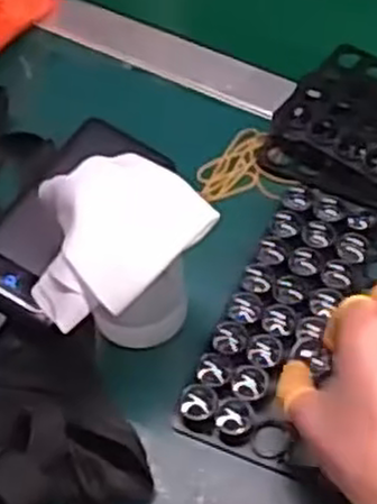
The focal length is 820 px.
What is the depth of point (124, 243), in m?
0.437
